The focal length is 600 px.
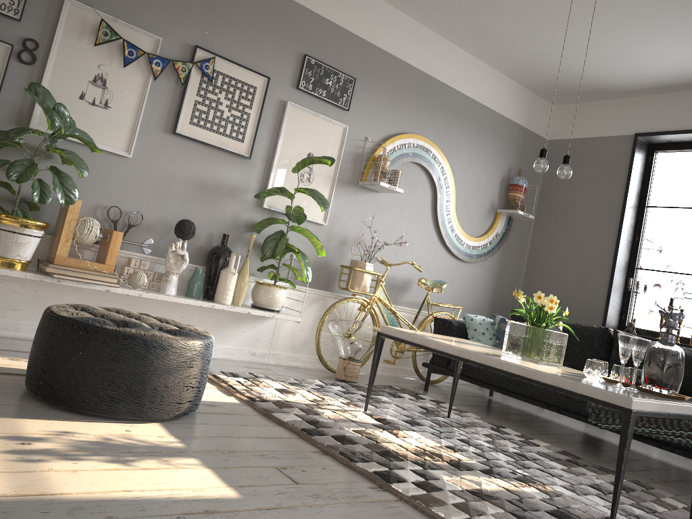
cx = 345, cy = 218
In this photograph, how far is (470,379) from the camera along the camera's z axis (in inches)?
171

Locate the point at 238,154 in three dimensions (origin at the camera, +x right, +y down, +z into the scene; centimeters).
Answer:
(-75, -44, 414)

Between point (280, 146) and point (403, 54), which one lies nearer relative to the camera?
point (280, 146)

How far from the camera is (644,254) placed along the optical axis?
119 feet

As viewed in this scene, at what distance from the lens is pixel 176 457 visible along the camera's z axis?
202 centimetres

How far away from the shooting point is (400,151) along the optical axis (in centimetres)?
504

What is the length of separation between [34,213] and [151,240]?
653 millimetres

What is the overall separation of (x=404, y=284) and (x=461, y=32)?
2.22 m

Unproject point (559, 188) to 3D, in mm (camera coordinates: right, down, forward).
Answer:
(2177, -304, 6104)

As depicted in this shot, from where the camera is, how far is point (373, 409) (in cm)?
346

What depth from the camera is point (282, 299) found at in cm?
411

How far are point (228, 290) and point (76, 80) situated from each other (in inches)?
61.0

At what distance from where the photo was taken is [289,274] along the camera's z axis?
14.6 feet

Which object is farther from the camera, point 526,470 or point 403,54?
point 403,54

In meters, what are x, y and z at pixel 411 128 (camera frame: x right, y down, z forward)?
(0.56, -0.77, 5.15)

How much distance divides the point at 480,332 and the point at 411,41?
2.48 metres

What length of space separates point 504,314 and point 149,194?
3795 mm

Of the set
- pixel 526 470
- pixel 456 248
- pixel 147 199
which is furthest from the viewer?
pixel 456 248

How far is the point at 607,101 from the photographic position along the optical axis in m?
5.91

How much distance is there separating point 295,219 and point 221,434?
188 centimetres

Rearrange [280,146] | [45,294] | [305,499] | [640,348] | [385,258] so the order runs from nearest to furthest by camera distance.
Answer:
[305,499] < [640,348] < [45,294] < [280,146] < [385,258]

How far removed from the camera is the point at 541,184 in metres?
6.28
